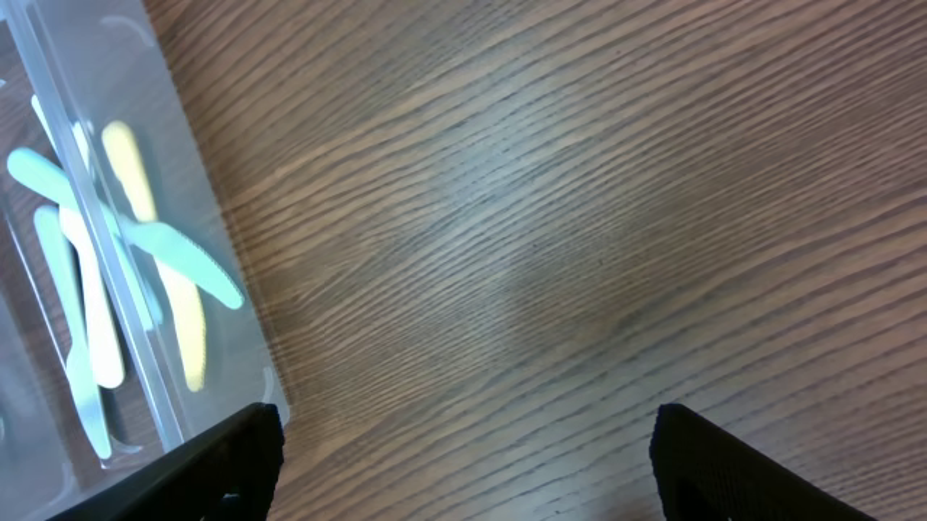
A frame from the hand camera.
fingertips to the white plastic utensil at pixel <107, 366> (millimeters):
319
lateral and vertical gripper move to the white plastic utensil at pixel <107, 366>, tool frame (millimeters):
235 to the left; 123 down
